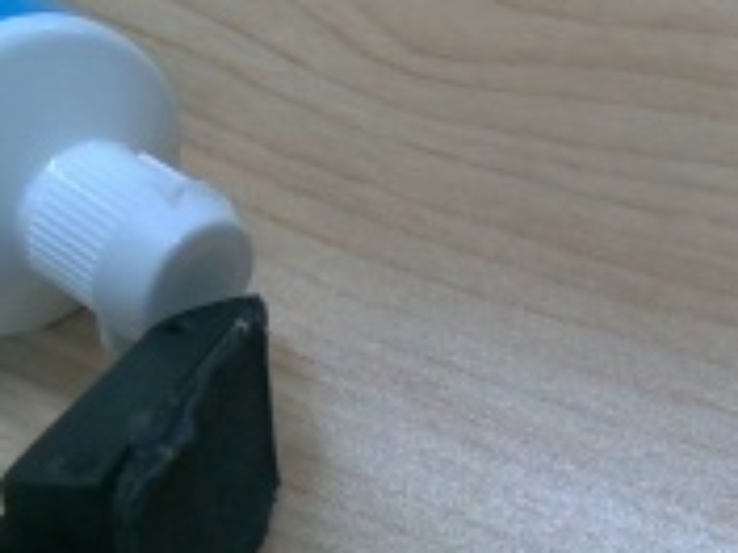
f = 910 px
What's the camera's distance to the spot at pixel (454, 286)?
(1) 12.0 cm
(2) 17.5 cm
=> (1) 12.0 cm
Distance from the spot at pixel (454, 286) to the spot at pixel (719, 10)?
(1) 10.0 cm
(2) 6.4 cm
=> (2) 6.4 cm
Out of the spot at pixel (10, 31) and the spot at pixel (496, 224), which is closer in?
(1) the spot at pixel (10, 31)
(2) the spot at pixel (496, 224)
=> (1) the spot at pixel (10, 31)
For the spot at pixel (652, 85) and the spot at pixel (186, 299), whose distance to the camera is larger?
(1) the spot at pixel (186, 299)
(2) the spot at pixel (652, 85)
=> (2) the spot at pixel (652, 85)
